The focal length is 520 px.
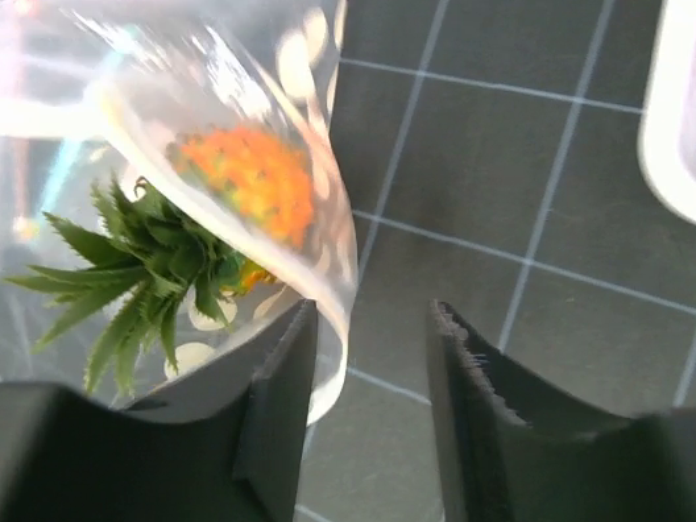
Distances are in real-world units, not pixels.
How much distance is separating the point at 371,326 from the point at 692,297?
20.1cm

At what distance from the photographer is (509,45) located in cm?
33.5

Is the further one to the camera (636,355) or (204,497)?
(636,355)

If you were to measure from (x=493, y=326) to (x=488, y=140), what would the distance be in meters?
0.12

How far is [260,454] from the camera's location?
85 mm

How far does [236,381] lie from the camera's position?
8.7 cm

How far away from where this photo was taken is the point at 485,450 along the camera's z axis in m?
0.07

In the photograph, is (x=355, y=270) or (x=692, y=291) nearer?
(x=692, y=291)

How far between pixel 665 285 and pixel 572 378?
0.08 m

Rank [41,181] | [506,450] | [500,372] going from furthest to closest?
1. [41,181]
2. [500,372]
3. [506,450]

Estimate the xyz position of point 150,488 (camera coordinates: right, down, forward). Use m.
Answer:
(-0.020, 0.023, 0.053)

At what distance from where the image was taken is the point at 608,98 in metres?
0.31

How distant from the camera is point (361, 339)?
1.204ft

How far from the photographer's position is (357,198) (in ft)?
1.23

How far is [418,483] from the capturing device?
1.130ft

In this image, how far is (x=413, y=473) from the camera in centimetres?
34.6

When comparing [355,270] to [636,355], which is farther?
[355,270]

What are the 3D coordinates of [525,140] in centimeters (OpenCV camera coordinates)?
(11.6, -7.9, 32.8)

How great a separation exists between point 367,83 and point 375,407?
233 millimetres

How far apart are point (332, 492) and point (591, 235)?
24.8 centimetres

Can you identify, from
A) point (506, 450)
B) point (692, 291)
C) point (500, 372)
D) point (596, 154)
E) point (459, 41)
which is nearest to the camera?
point (506, 450)

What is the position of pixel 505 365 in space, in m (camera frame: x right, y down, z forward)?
(0.029, 0.019, 0.095)

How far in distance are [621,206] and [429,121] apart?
13.7cm
